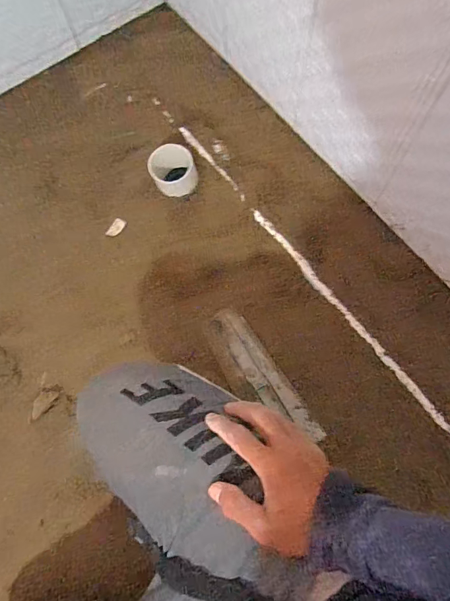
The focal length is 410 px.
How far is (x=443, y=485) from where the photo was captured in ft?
2.262

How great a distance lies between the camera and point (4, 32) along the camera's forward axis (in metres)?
0.904

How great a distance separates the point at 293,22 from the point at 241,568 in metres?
0.825

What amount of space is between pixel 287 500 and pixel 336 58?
65.9cm

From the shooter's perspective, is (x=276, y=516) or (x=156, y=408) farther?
(x=156, y=408)

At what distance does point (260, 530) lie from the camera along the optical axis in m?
0.370

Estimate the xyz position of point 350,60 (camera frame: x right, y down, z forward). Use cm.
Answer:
(19.7, -37.6, 64.2)

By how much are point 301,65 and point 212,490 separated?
74.4cm

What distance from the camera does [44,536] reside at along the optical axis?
27.34 inches

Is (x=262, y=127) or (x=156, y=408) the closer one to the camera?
(x=156, y=408)

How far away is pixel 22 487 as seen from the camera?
2.404 ft

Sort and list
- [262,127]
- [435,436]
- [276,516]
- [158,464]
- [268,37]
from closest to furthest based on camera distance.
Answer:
[276,516]
[158,464]
[435,436]
[268,37]
[262,127]

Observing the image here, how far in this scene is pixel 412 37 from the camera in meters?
0.542

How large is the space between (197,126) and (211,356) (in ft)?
1.767

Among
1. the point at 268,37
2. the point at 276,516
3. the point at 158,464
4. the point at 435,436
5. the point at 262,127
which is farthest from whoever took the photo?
the point at 262,127

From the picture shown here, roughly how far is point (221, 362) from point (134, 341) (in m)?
0.180

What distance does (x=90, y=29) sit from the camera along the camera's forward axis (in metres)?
1.009

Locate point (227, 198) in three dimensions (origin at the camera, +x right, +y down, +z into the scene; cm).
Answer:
(0.5, -22.2, 89.1)

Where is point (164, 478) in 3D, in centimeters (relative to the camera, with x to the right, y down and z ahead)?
(-6.3, 18.7, 43.1)

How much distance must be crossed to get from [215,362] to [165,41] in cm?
79.2

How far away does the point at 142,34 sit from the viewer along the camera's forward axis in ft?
3.339

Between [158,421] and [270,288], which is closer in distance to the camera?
[158,421]

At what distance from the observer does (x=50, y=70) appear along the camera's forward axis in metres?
1.015
